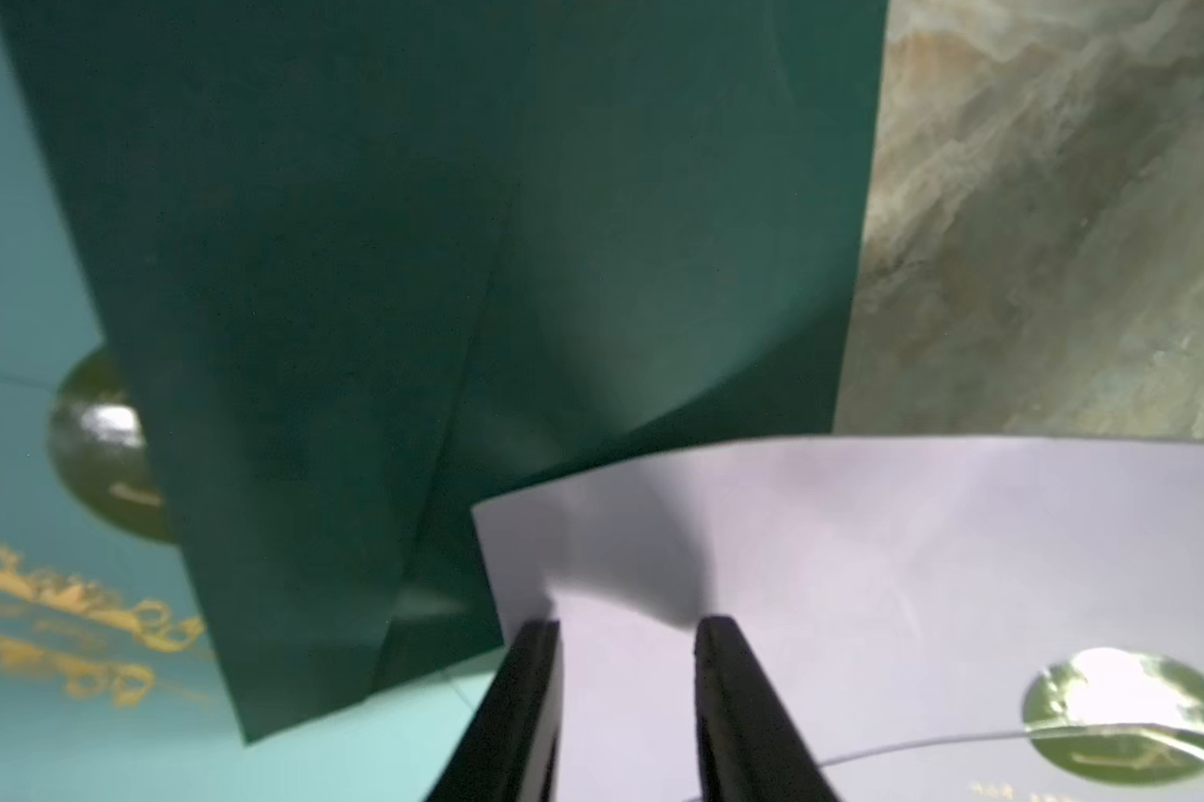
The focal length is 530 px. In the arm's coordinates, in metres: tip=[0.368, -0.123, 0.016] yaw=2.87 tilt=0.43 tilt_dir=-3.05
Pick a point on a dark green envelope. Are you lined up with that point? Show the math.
Dark green envelope: at (466, 218)
Spot straight below the gripper: (622, 625)
Error right in the picture ≈ -0.021 m
Error up in the picture ≈ 0.069 m
Picture right, in the arm's axes = (cos(yaw), sin(yaw)) = (cos(2.87), sin(2.87)) = (-0.963, 0.268)
Picture up, in the arm's axes = (-sin(yaw), cos(yaw)) = (-0.268, -0.963)
Move = error right × picture right + error up × picture up = -0.021 × (-0.963, 0.268) + 0.069 × (-0.268, -0.963) = (0.002, -0.072) m
Target = tip + move = (0.368, -0.123) + (0.002, -0.072) = (0.370, -0.195) m
Length of the move = √(0.002² + (-0.072)²) = 0.072 m
Lined up (within 0.02 m)? 0.072 ≥ 0.02, so no
